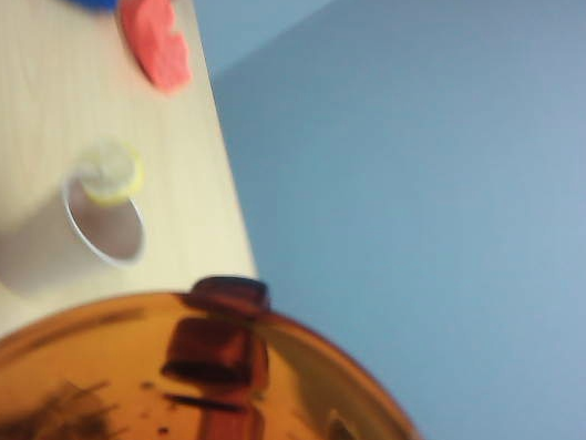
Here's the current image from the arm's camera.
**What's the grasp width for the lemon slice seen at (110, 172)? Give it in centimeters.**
4.5

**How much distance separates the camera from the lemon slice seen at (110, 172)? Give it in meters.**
0.369

